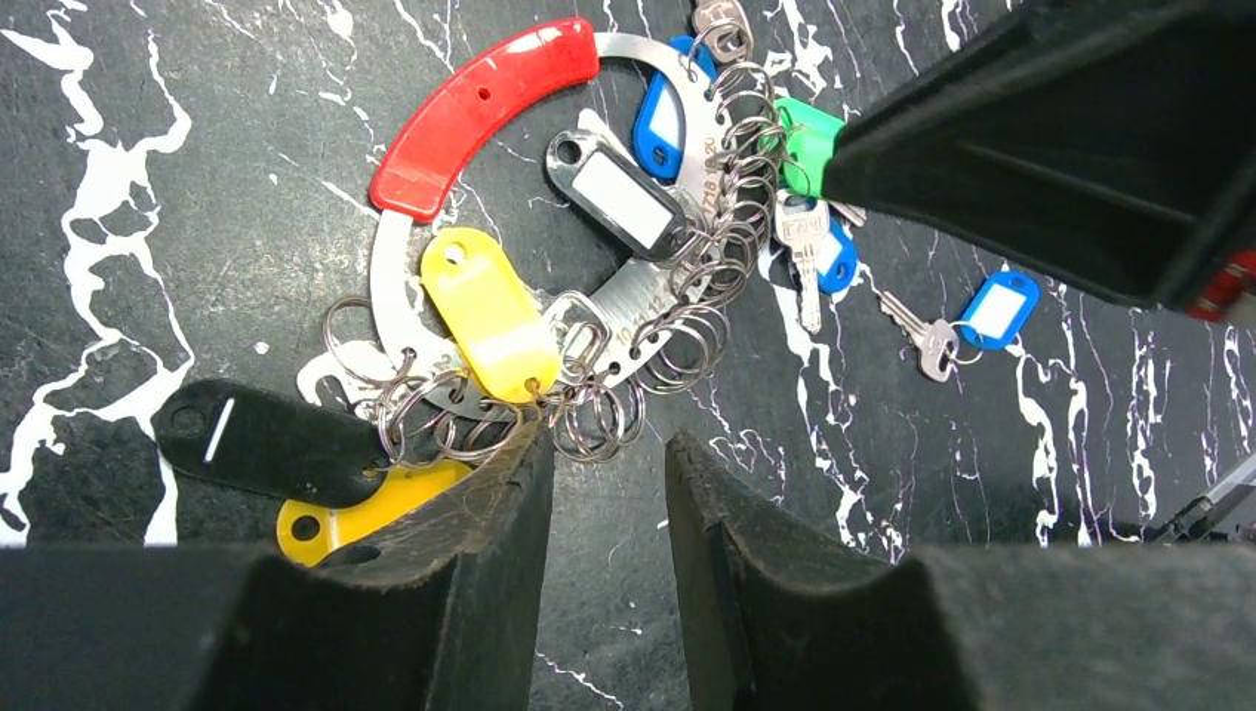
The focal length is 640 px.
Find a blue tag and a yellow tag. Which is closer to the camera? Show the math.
Blue tag: at (1004, 302), depth ≈ 28.1 cm
Yellow tag: at (473, 285), depth ≈ 16.1 cm
Depths: 16.1 < 28.1
Closer to the camera: yellow tag
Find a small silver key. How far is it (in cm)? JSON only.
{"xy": [935, 339], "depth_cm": 26.8}
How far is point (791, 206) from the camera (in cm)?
22.7
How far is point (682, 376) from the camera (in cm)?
20.5
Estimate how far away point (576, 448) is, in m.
0.186
